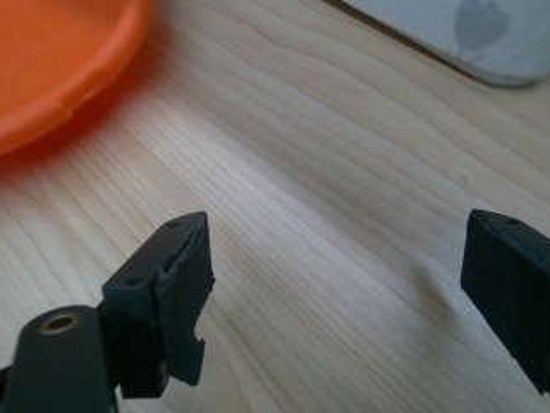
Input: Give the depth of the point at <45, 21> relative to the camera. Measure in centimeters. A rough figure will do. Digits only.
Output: 17
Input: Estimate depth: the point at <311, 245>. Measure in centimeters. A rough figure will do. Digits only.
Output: 12
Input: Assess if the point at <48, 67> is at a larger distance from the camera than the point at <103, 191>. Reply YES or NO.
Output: YES
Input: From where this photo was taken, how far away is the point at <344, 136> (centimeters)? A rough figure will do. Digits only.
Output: 14
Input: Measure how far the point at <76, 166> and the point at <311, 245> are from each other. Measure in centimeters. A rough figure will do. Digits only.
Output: 9
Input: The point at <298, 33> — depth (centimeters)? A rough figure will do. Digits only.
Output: 16
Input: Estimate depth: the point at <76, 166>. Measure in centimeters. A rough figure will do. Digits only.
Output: 14
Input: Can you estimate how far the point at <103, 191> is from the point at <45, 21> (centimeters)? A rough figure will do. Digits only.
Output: 10
